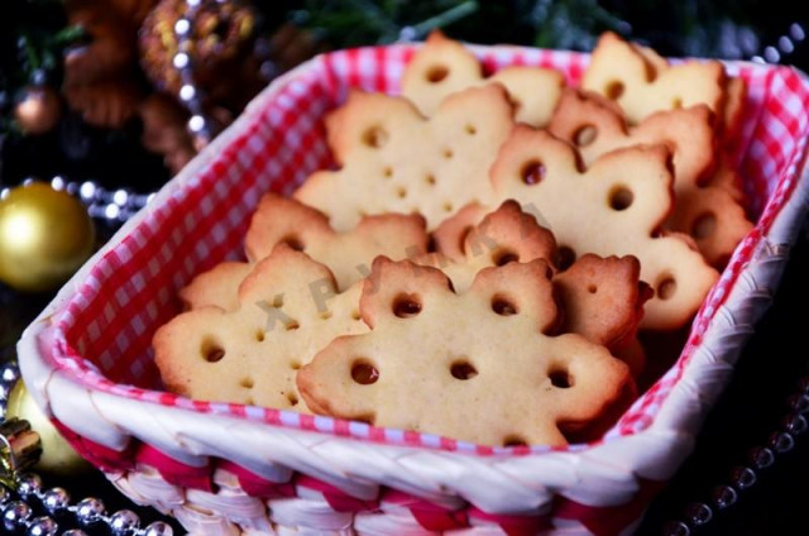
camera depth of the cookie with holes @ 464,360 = 35.4 centimetres
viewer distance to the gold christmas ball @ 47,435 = 39.9 centimetres
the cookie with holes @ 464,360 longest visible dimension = 6.8 centimetres
